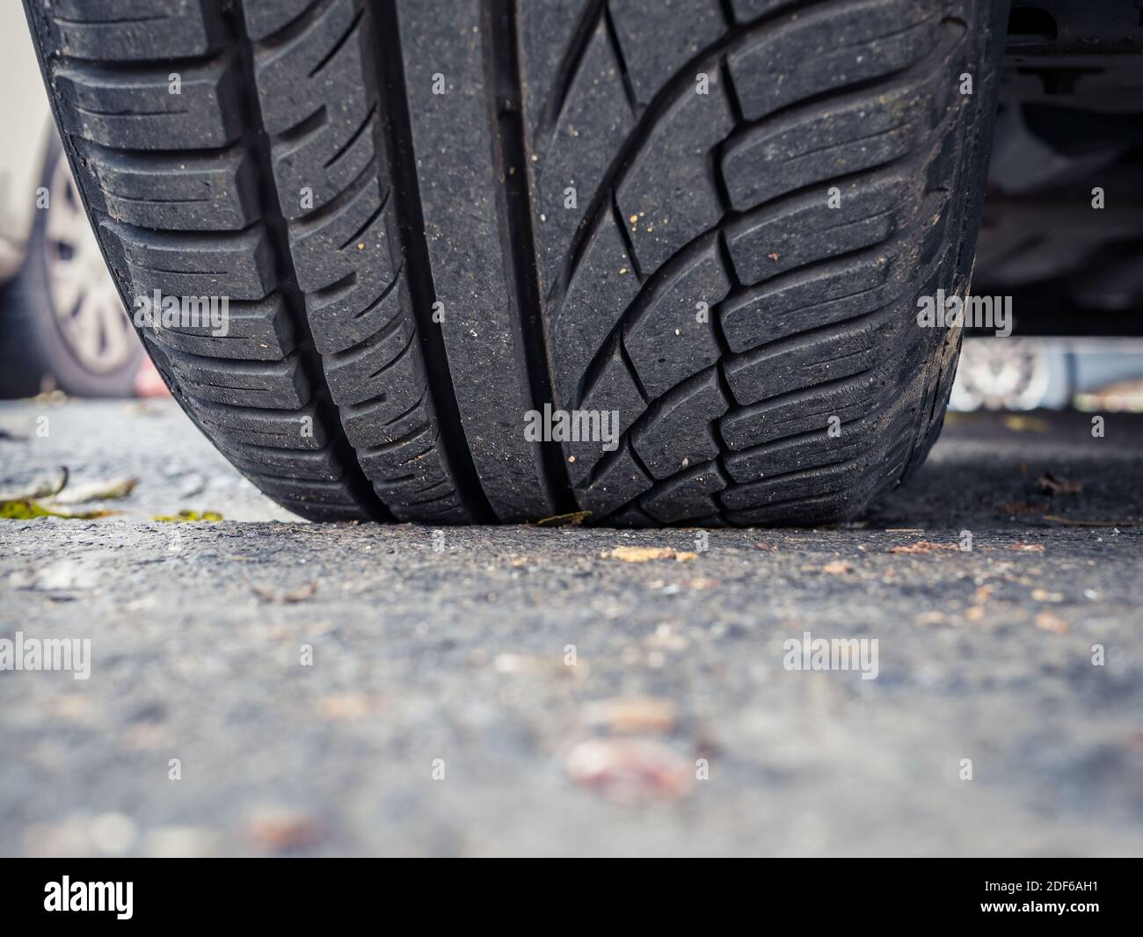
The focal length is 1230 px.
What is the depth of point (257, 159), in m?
0.264
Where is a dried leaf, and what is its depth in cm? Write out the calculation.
Position in the image: (631, 769)
Edges: (566, 760), (694, 777)
Size in pixels = sqrt((694 - 566)^2 + (777 - 760)^2) = 129 px
True size ≈ 1.9 cm
Distance = focal length * true size / size in pixels = 1230 * 1.9 / 129 = 18.1 cm
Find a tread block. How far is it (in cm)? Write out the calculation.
Position in the image: (579, 151)
Edges: (543, 290), (605, 25)
Size in pixels = sqrt((605 - 543)^2 + (290 - 25)^2) = 272 px
True size ≈ 5.5 cm
Distance = focal length * true size / size in pixels = 1230 * 5.5 / 272 = 24.9 cm
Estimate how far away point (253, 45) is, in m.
0.250
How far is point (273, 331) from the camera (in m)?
0.283
